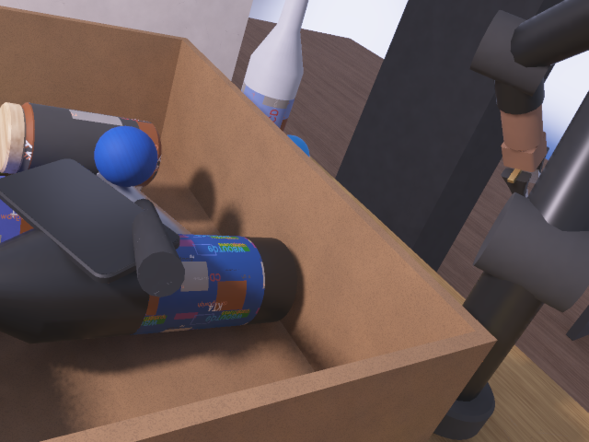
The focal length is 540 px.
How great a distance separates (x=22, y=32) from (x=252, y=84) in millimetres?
287

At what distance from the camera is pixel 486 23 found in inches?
68.57

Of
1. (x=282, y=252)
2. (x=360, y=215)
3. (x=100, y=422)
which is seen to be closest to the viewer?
(x=100, y=422)

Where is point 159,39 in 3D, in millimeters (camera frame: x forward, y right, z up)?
(742, -185, 249)

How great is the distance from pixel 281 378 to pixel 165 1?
82.1 cm

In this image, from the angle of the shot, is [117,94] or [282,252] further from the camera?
[117,94]

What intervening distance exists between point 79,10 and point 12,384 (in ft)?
2.53

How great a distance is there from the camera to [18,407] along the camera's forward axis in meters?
0.41

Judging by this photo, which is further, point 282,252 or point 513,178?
point 513,178

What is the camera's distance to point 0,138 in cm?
52.5

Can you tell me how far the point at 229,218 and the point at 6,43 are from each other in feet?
1.11

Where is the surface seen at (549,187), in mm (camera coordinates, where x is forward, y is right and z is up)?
(446, 210, 28)

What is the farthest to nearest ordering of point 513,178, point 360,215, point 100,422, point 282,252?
point 513,178 → point 282,252 → point 360,215 → point 100,422

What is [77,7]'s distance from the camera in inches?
38.34

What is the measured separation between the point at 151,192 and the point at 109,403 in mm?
340

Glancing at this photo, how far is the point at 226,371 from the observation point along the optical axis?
502 millimetres

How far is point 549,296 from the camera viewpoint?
1.453 ft

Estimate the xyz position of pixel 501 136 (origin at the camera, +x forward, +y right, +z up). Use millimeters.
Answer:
(1907, 728, 297)

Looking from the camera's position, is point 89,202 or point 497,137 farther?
point 497,137

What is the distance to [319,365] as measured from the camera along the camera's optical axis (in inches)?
20.92

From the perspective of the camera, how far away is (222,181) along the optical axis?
679 millimetres

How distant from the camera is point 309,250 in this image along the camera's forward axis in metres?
0.54

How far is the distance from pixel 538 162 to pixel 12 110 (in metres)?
0.64
